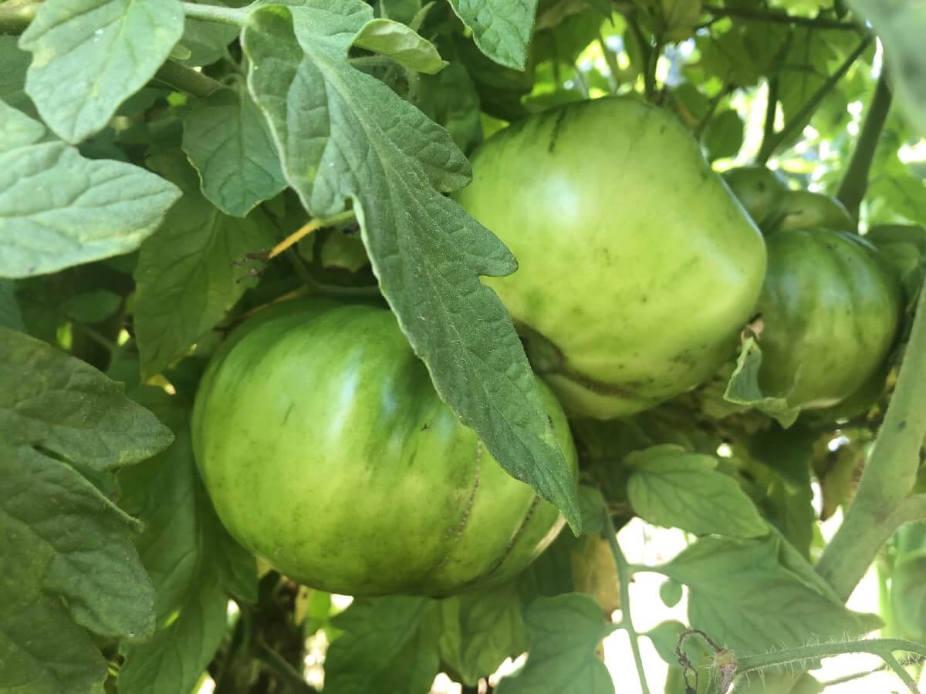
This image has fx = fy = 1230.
Guess the length of the large green tomato at (356,461).
Estimated 10.4 centimetres.
